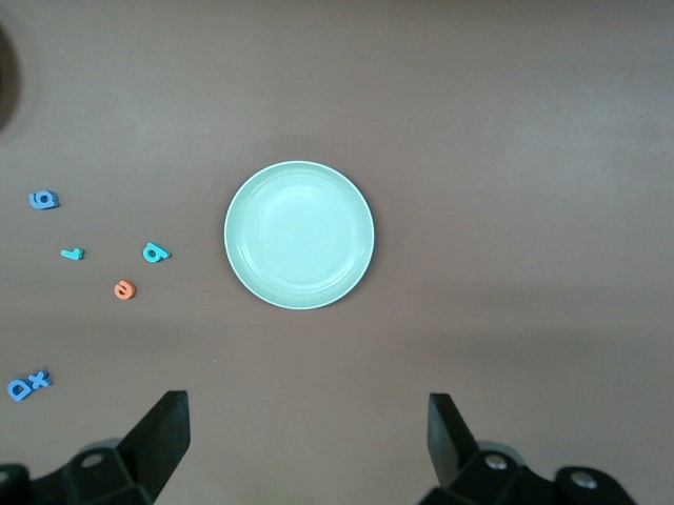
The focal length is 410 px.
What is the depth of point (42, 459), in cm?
62.6
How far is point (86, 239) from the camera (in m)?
0.573
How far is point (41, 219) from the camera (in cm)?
57.1
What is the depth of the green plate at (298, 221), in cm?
54.5
